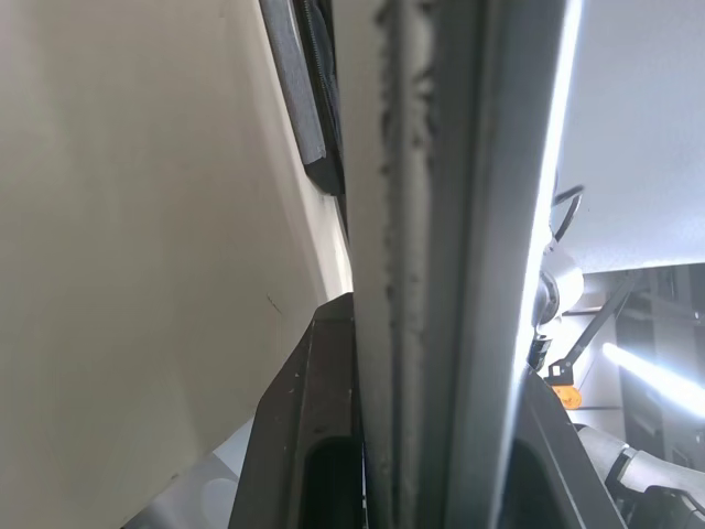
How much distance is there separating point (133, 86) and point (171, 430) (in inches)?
3.14

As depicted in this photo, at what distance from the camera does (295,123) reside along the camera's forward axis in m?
0.235

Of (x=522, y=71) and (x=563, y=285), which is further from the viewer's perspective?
(x=563, y=285)

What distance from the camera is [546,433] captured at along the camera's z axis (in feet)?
0.207

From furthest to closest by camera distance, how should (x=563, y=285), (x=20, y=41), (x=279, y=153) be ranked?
(x=563, y=285) > (x=279, y=153) > (x=20, y=41)

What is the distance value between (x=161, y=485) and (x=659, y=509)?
0.356 metres

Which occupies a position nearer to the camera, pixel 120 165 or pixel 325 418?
pixel 325 418

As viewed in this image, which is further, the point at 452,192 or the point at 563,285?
the point at 563,285

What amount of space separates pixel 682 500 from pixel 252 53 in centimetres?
38.7

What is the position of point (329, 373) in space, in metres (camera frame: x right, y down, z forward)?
(-0.003, 0.017, 0.066)

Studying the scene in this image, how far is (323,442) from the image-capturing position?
59 mm

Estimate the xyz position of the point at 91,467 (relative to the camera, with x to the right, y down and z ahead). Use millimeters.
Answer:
(-47, 37, 77)

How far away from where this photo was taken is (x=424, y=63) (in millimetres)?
44

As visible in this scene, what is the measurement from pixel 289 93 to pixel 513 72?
0.204 metres

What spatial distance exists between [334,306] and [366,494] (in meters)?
0.031

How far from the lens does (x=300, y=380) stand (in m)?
0.066

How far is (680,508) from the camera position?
0.292 metres

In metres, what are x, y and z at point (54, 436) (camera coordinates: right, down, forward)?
(-0.051, 0.029, 0.073)

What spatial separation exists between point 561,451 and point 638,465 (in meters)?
0.365

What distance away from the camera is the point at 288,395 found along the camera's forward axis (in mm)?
65

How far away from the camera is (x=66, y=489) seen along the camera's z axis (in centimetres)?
7.3

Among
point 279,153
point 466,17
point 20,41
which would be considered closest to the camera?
point 466,17

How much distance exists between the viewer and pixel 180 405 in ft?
0.316
